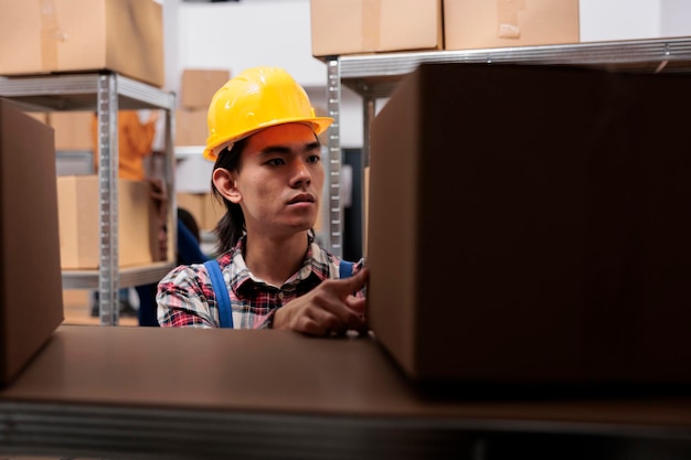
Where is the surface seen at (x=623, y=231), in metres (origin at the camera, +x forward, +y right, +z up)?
(0.49, 0.19, 0.00)

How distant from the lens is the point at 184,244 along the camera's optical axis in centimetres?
306

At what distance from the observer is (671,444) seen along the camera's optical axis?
0.43 meters

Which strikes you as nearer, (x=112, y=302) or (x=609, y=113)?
(x=609, y=113)

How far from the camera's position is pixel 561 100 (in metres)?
0.48

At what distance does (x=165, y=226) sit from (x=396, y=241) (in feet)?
8.34

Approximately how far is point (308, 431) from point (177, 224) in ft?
8.74

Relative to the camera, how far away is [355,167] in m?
4.99

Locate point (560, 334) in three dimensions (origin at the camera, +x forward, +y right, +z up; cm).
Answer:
(48, 15, -7)

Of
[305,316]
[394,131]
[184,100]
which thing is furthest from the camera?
[184,100]

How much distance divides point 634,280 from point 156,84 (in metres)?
2.62

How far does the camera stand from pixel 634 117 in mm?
489

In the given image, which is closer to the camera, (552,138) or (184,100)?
(552,138)

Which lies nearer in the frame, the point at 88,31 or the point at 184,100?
the point at 88,31

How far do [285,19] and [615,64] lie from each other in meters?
3.51

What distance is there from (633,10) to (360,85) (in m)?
2.16

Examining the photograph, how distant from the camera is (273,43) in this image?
520 cm

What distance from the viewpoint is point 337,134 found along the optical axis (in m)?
2.19

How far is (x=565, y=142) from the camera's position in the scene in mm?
484

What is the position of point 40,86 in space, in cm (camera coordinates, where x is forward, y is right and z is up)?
(248, -107, 51)

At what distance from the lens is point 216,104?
5.94 ft

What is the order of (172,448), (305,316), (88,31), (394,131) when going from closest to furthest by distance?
(172,448)
(394,131)
(305,316)
(88,31)

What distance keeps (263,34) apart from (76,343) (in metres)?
4.81
